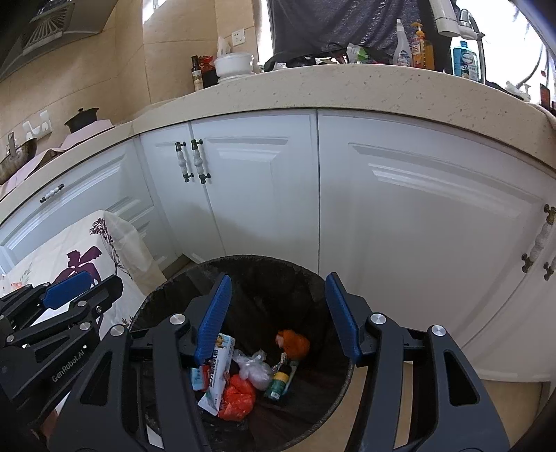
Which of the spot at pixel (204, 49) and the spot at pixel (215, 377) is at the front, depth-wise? the spot at pixel (215, 377)
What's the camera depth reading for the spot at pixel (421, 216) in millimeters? 273 millimeters
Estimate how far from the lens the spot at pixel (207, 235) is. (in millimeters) 714 millimeters
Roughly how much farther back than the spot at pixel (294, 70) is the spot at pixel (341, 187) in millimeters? 97 millimeters
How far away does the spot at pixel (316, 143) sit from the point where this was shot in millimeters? 319 millimeters
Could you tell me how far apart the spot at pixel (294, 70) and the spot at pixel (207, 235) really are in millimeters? 598 millimeters
